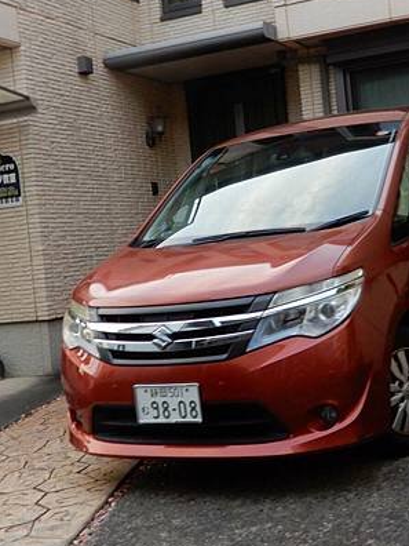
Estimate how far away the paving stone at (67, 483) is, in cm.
474.2
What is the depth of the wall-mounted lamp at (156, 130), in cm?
1027.3
